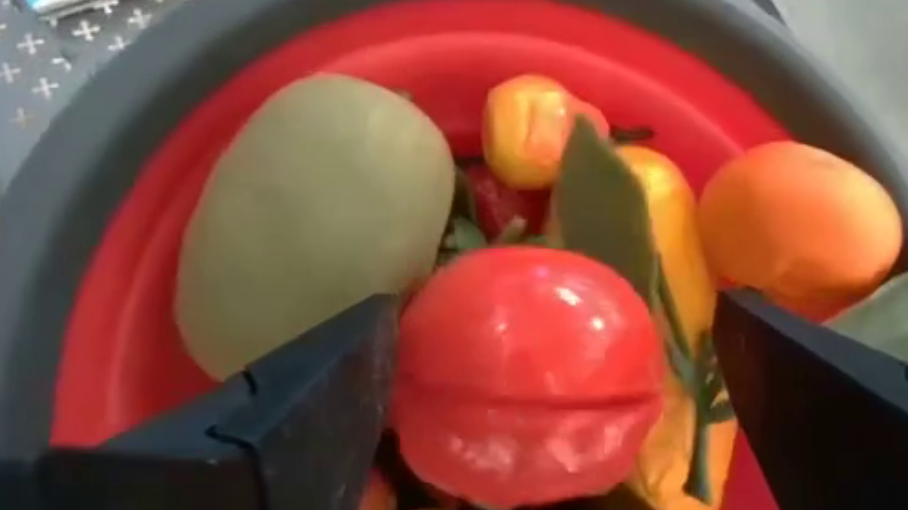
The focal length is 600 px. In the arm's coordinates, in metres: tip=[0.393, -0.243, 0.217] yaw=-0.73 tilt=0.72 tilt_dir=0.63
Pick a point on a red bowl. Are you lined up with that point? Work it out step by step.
Red bowl: pixel (134, 353)
Spot straight below the gripper: (572, 324)
Offset right in the image ~ -0.084 m
Offset up in the image ~ -0.004 m
Image right, in the arm's axes = (cos(yaw), sin(yaw)) = (cos(-0.73), sin(-0.73)) = (0.745, -0.667)
Image up, in the arm's axes = (-sin(yaw), cos(yaw)) = (0.667, 0.745)
Move = offset right * image right + offset up * image up = -0.084 * (0.745, -0.667) + (-0.004) * (0.667, 0.745) = (-0.065, 0.053) m
Target = tip + move = (0.393, -0.243) + (-0.065, 0.053) = (0.328, -0.190) m
Distance to move = sqrt((-0.065)**2 + 0.053**2) = 0.084 m
Lined up (within 0.02 m)? 0.084 >= 0.02, so no
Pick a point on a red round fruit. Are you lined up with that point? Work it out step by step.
Red round fruit: pixel (527, 375)
Spot straight below the gripper: (572, 324)
Offset right in the image ~ -0.010 m
Offset up in the image ~ -0.010 m
Image right, in the arm's axes = (cos(yaw), sin(yaw)) = (cos(-0.73), sin(-0.73)) = (0.745, -0.667)
Image up, in the arm's axes = (-sin(yaw), cos(yaw)) = (0.667, 0.745)
Move = offset right * image right + offset up * image up = -0.010 * (0.745, -0.667) + (-0.010) * (0.667, 0.745) = (-0.014, -0.001) m
Target = tip + move = (0.393, -0.243) + (-0.014, -0.001) = (0.379, -0.244) m
Distance to move = sqrt((-0.014)**2 + (-0.001)**2) = 0.014 m
Lined up (within 0.02 m)? 0.014 < 0.02, so yes
